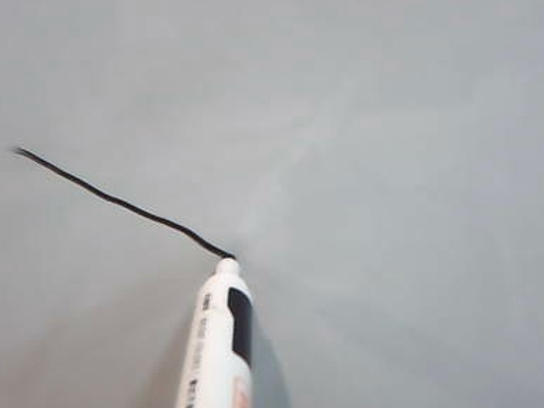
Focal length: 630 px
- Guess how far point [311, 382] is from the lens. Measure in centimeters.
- 20.3 centimeters.
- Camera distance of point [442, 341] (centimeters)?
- 18.9 centimeters.
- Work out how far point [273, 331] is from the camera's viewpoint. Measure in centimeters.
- 20.0 centimeters.
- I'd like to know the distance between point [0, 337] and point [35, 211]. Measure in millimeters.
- 56 millimeters.
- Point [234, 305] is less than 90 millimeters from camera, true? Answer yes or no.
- No.
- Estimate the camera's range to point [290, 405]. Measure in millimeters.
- 209 millimeters.
